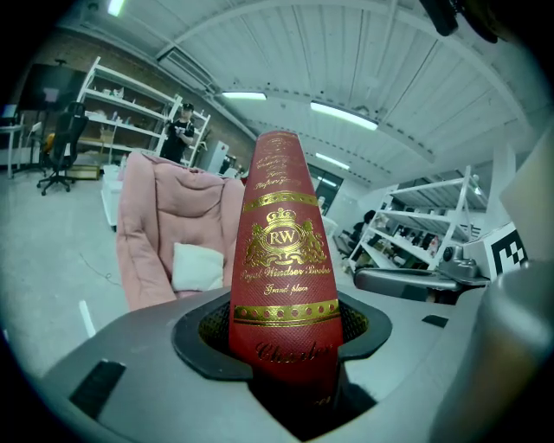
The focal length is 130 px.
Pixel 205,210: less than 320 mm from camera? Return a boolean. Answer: False
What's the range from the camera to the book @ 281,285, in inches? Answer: Approximately 2.6 in
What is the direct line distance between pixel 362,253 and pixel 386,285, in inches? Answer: Approximately 108.2 in
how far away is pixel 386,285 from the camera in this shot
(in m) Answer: Approximately 0.098 m
